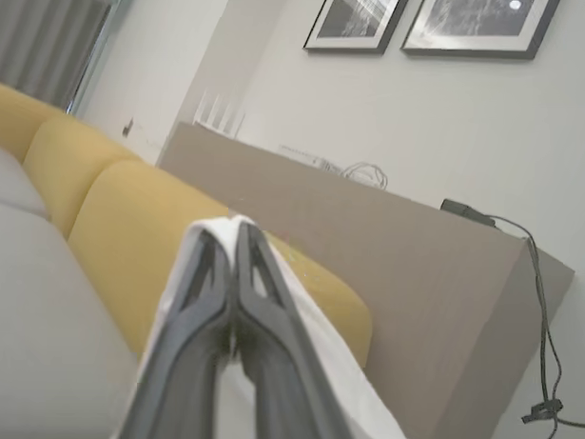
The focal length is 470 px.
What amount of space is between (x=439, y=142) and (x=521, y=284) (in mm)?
566

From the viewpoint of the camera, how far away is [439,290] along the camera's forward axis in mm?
950

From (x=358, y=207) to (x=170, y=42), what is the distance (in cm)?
167.6

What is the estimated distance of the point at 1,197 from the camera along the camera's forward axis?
1.518 m

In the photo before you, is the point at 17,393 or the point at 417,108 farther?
the point at 417,108

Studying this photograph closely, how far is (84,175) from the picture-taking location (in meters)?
1.674

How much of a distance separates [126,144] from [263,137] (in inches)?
32.42

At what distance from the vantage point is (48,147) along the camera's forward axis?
2202 mm

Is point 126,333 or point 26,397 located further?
point 126,333

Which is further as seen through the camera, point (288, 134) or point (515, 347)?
point (288, 134)

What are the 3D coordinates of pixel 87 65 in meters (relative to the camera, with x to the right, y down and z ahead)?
(-1.628, -1.235, 3.487)

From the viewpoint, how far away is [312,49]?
1885mm

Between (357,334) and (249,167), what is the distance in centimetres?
76.7

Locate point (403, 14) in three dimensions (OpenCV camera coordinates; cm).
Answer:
(37.6, -69.8, 161.0)

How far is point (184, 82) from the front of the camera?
2054 mm

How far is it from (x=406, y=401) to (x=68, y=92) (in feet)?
11.481

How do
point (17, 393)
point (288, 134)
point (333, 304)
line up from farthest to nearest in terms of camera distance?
point (288, 134) > point (333, 304) > point (17, 393)

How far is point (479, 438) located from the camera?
101.8 cm

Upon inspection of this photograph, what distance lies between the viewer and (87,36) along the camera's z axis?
3440 mm

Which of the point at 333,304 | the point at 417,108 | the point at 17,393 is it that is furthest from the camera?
the point at 417,108

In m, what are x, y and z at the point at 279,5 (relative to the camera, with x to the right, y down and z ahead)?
(-0.061, -1.012, 2.159)

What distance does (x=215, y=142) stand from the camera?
1.727 m

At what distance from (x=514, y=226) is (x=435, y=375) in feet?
1.466
